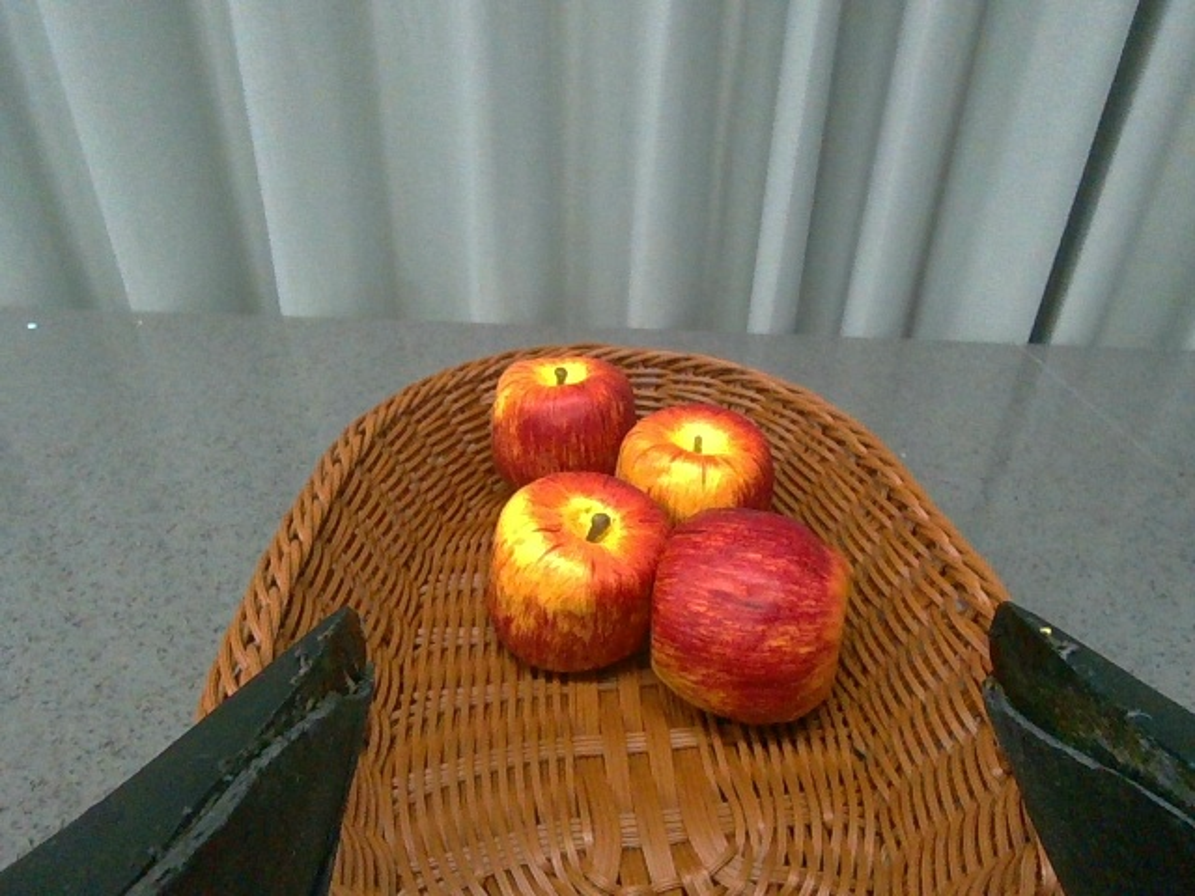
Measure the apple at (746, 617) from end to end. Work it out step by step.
Physical size ≈ 6.7 cm
Endpoints: (732, 716), (763, 512)
Size in the image = sqrt((763 - 732)^2 + (716 - 512)^2) = 206 px
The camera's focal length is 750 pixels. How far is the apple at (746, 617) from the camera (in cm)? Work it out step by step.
Distance from the camera = focal length * physical size / size in the image = 750 * 6.7 / 206 = 24.4 cm
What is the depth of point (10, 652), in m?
0.294
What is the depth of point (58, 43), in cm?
52.9
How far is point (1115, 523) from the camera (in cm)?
39.4
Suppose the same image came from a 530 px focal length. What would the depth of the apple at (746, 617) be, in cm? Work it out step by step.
Distance from the camera = focal length * physical size / size in the image = 530 * 6.7 / 206 = 17.2 cm
